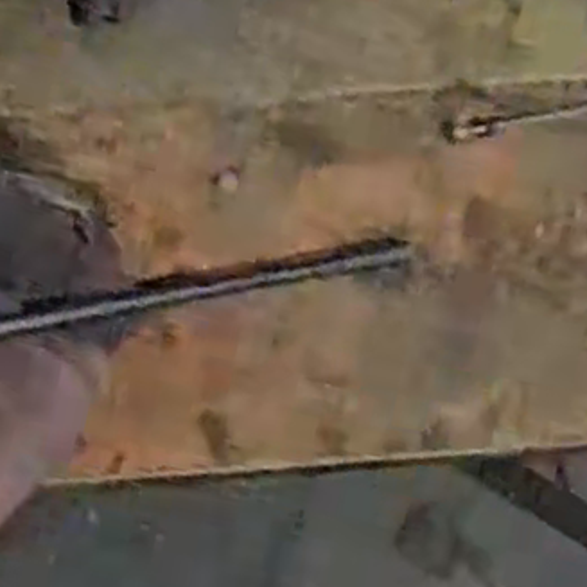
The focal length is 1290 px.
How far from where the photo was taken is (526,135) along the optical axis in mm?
658

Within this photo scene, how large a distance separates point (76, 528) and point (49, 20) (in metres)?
0.258

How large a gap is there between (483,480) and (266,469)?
0.337 feet

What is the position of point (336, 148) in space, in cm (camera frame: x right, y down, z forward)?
(2.2, -7.4, 66.0)

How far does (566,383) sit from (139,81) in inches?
10.34

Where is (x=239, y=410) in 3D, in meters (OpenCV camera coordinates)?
(-0.026, 0.056, 0.618)

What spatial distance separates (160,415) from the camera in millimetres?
612

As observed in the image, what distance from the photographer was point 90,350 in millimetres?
613

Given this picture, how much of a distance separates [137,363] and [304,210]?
0.115 metres

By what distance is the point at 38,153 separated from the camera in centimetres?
64.6

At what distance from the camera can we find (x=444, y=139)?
0.660 m

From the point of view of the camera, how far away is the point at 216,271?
63.5 cm

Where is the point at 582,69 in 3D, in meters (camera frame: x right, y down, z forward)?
(0.146, -0.113, 0.663)

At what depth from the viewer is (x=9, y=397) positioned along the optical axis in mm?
596

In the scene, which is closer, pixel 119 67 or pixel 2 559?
pixel 2 559

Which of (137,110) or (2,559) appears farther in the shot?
(137,110)

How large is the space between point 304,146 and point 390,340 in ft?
0.369

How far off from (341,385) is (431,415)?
0.046 metres

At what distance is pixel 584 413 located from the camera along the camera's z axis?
0.610 m

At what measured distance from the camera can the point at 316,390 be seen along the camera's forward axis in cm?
62.1
